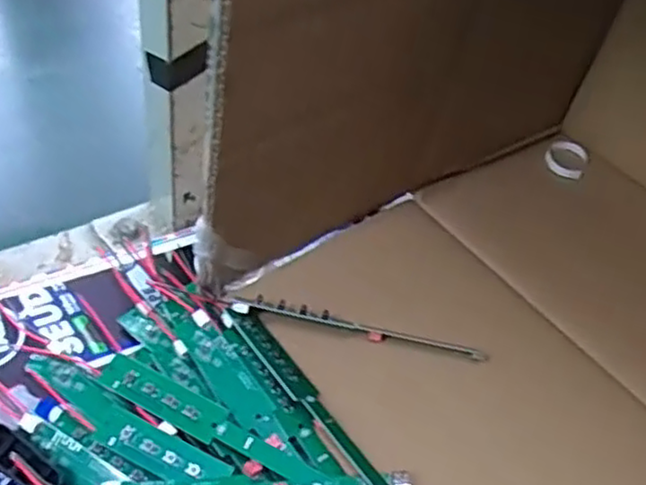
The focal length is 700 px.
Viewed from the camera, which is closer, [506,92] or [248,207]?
[248,207]

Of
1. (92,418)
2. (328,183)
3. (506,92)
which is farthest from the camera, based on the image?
(506,92)

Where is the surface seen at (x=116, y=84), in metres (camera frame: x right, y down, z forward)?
(-0.205, -0.156, 0.681)

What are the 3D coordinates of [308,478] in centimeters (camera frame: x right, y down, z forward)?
(-0.7, 11.1, 32.7)

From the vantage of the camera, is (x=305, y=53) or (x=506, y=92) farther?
(x=506, y=92)

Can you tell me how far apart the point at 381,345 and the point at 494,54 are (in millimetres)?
206

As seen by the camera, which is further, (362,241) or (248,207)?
(362,241)

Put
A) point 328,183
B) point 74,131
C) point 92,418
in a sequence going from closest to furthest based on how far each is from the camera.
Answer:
point 92,418 → point 328,183 → point 74,131

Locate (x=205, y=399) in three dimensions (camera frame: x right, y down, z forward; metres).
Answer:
(-0.060, 0.079, 0.350)

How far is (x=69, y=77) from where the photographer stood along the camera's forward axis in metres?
0.633

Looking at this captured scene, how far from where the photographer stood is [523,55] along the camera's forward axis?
0.480 m

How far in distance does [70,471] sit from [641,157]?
17.05 inches

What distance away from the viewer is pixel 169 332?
1.227ft

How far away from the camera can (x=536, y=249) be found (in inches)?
18.80

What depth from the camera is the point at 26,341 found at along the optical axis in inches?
14.75

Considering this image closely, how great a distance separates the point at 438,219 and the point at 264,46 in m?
0.227

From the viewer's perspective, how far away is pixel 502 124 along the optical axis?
52.8 cm

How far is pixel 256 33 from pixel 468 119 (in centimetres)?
23.8

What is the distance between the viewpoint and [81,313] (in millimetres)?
390

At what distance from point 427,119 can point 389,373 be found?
16.5 centimetres

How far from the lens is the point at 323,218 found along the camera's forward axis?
0.440 meters

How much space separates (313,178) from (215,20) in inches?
5.53

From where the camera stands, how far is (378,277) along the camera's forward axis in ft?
1.429
